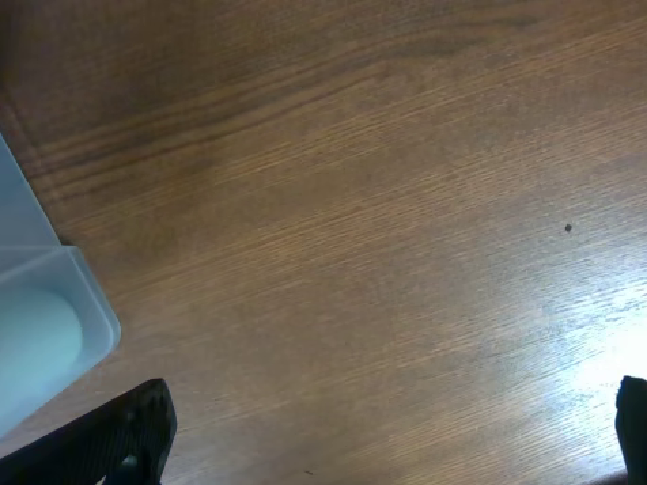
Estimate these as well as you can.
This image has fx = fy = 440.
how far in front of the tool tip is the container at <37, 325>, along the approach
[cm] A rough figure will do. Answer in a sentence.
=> The remaining forward travel before the fingers are even with the container at <37, 325> is 16 centimetres.
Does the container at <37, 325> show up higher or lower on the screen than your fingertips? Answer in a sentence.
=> In the image, the container at <37, 325> appears higher than the fingertips.
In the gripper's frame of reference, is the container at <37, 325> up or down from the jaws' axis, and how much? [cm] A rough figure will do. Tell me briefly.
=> Go 10 centimetres down.
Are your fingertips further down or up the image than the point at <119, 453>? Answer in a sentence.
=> The fingertips are further up in the image.
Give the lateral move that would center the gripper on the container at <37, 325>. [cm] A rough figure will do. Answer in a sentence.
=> Relative to the jaws, the side-to-side position of the container at <37, 325> is 23 centimetres left.
